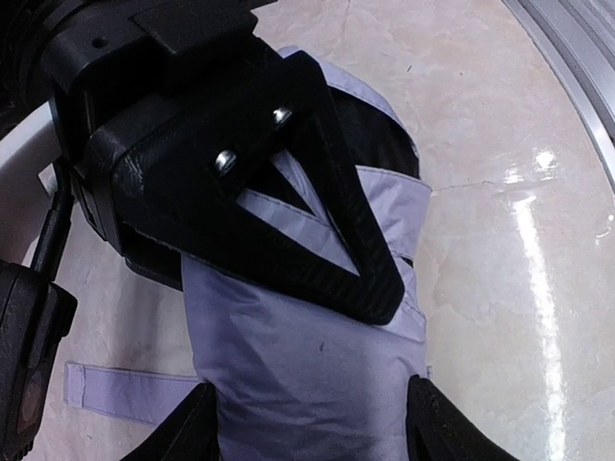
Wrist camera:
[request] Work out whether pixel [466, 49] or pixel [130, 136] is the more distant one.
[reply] Pixel [466, 49]
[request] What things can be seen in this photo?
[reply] black robot gripper, lavender fabric item, shiny pale surface, metal strip
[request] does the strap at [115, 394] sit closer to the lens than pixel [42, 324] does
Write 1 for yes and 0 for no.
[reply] 0
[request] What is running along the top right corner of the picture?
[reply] a silvery ridged strip
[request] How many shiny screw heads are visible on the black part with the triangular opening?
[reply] There are two shiny screw heads.
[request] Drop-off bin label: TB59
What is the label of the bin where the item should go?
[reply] TB59
